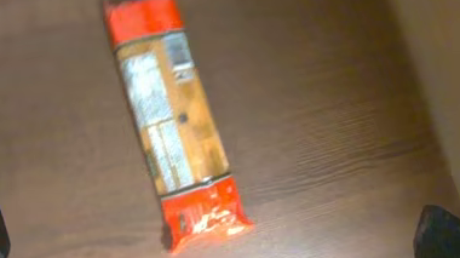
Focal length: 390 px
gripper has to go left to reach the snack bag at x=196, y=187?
Yes.
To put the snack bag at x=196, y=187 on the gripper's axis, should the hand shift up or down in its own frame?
For pointing at the snack bag at x=196, y=187, the required vertical shift in the gripper's frame is down.
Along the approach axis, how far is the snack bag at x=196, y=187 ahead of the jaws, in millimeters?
Moving straight along its axis, the tool tip reaches the level of the snack bag at x=196, y=187 after 273 millimeters.
